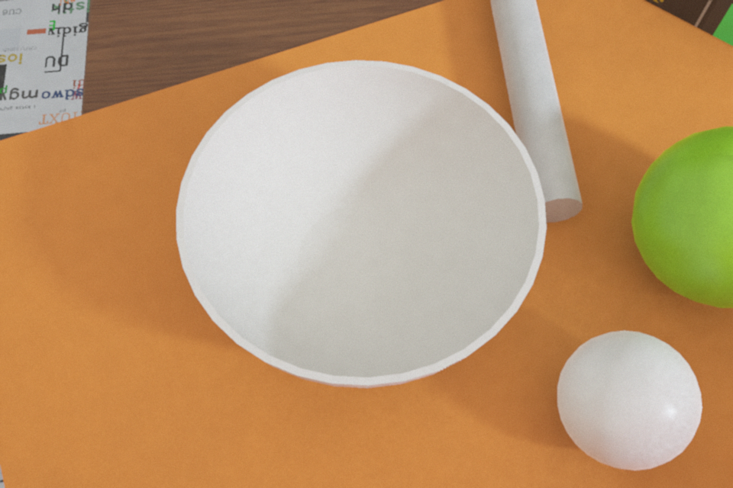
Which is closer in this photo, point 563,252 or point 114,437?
point 114,437

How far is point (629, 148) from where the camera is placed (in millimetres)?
400

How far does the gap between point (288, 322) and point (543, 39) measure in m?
0.21

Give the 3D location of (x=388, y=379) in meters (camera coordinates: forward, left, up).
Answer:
(0.281, -0.008, -0.051)

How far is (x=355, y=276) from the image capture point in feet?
1.18

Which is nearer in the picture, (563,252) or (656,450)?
(656,450)

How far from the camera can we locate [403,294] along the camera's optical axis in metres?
0.36

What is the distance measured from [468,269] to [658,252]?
85 mm

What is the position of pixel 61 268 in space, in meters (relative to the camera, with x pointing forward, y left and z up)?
(0.366, 0.150, -0.012)

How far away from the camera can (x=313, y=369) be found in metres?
0.31

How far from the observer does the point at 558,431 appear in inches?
13.08

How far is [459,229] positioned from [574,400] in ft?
0.34

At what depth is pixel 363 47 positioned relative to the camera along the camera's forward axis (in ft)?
1.41

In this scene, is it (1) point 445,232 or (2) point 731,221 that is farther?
(1) point 445,232

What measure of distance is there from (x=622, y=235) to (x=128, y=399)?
25.2cm

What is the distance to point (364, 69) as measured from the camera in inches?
13.77

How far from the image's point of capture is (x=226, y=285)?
0.33 meters
